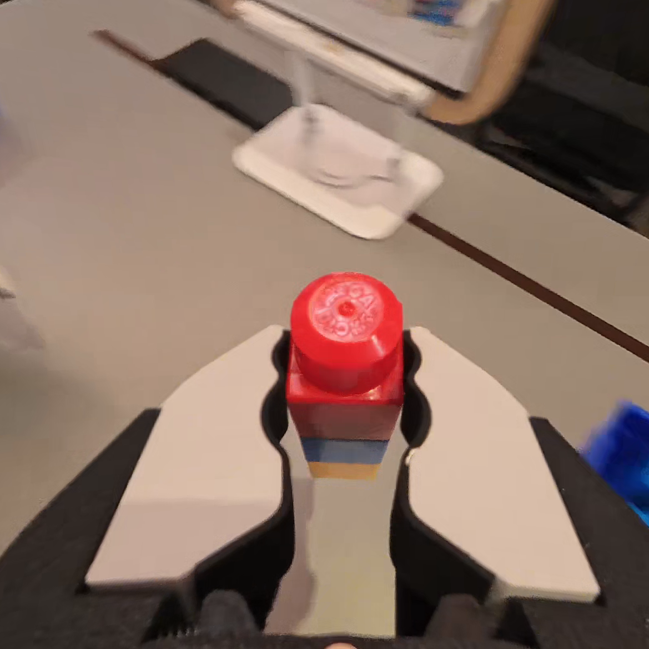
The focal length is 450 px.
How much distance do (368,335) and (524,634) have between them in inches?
2.47

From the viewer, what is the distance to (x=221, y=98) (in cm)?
66.4

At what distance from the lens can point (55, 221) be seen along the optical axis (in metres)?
0.528

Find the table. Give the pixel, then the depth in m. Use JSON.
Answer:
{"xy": [157, 190], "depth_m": 0.562}

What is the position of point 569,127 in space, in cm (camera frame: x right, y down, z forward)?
(61.7, -47.7, 113.9)

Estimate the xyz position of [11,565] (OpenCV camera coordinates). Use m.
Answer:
(-0.044, 0.035, 0.062)

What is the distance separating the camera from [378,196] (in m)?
0.566

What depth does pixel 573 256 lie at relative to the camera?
530 millimetres

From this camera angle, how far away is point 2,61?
685 mm

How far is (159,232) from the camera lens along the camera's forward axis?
526 millimetres

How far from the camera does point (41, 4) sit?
77.4 centimetres

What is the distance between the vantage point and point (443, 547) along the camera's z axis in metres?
0.063

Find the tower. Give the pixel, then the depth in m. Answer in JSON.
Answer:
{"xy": [345, 386], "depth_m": 0.108}
